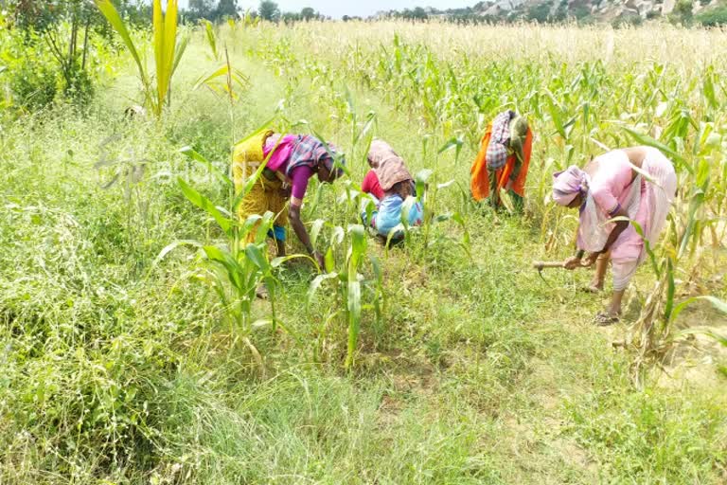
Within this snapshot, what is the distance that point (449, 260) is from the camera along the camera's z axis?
11.7 feet

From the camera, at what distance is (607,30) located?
34.8ft

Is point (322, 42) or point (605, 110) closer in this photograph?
point (605, 110)

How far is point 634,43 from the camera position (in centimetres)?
941

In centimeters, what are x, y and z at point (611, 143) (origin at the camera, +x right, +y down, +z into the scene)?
(215, -86, 458)

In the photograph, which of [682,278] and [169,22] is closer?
[682,278]

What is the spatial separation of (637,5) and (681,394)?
82366mm

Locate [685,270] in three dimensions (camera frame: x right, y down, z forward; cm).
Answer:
(212, 18, 346)

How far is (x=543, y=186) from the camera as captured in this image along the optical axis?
4.03 metres

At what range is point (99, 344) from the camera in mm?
2096

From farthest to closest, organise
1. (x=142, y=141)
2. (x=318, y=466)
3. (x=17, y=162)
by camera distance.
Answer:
(x=142, y=141) → (x=17, y=162) → (x=318, y=466)

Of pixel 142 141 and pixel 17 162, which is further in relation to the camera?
pixel 142 141

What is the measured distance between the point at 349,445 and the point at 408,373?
0.70 metres

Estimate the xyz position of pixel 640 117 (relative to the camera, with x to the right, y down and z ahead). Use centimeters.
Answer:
(212, -95, 403)

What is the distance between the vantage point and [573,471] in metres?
2.13

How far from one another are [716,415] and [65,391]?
2.57 m

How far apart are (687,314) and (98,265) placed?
11.0 feet

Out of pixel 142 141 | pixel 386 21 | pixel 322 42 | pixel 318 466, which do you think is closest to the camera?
pixel 318 466

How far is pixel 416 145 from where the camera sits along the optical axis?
5828 mm

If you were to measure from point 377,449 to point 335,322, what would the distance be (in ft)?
2.42

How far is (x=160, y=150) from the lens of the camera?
392 cm

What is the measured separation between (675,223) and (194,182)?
9.85 ft

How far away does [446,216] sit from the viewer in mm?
3100
